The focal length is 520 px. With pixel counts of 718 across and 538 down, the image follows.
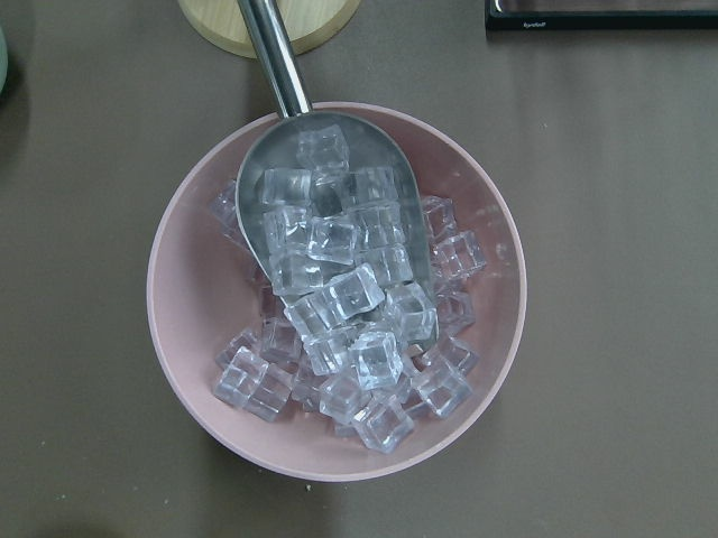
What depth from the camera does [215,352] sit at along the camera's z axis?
0.316m

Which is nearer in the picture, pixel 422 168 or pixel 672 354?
pixel 422 168

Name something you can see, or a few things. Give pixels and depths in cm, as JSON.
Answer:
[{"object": "metal scoop", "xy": [275, 67], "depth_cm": 26.0}]

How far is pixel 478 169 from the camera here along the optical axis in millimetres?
279

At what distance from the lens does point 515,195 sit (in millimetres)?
372

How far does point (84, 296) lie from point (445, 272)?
25.9 centimetres

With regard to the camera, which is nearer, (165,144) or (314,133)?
(314,133)

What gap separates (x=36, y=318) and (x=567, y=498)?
0.392m

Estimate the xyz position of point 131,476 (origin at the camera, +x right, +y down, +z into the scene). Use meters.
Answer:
(-0.158, 0.145, 0.359)

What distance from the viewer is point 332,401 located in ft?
0.945

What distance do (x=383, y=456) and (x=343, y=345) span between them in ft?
0.204

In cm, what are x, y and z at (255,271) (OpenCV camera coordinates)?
(-7.0, 0.3, 34.6)

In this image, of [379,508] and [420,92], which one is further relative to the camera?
[420,92]

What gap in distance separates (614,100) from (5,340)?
0.474 meters

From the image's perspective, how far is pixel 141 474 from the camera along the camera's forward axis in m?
0.359

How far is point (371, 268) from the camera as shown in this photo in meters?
0.279

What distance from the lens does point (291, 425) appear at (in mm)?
310

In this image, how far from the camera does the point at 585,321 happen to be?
1.180 feet
